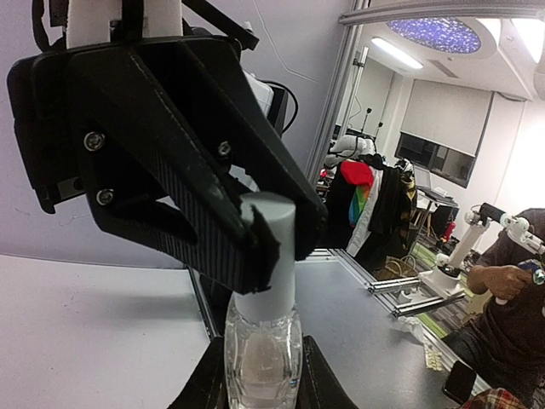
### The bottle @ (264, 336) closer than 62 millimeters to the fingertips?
yes

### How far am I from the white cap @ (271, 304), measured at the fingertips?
The white cap @ (271, 304) sits 3.4 centimeters from the gripper's fingertips.

